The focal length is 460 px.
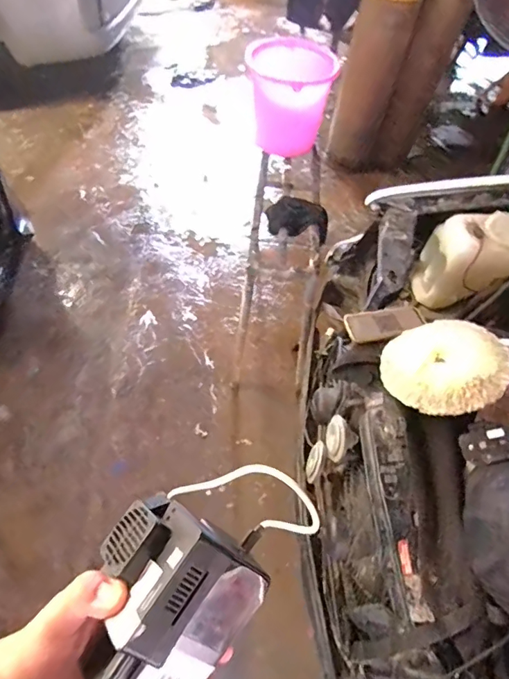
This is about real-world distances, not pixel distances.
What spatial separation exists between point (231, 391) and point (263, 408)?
0.508 feet

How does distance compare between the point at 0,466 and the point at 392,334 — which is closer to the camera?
the point at 392,334

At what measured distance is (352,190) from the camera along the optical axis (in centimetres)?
251.5

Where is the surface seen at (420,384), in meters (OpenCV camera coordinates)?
(0.306, 0.084, 0.855)

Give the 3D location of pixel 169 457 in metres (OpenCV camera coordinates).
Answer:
(-0.291, 0.403, 1.589)

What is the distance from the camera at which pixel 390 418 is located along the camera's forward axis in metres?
0.875

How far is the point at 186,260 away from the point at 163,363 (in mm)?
565

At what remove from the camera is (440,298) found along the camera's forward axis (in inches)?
52.45

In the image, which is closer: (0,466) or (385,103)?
(0,466)

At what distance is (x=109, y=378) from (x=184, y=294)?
499mm

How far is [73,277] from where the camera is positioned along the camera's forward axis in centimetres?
204.1

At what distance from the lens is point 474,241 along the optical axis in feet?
3.856

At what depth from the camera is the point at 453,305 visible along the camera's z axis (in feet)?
4.367

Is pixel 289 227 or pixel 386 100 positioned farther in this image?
pixel 386 100

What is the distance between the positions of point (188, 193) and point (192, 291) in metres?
0.696

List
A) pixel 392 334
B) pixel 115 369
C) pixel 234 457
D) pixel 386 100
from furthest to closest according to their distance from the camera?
pixel 386 100, pixel 115 369, pixel 234 457, pixel 392 334

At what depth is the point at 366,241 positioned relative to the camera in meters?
1.389

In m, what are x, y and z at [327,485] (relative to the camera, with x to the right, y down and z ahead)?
(0.176, 0.351, 1.115)

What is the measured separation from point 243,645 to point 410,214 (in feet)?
4.063

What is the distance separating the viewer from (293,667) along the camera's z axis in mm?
1154

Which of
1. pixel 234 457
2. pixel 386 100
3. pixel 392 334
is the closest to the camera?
pixel 392 334

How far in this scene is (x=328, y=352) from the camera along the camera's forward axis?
4.223 ft

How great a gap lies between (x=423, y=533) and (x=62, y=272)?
5.932ft
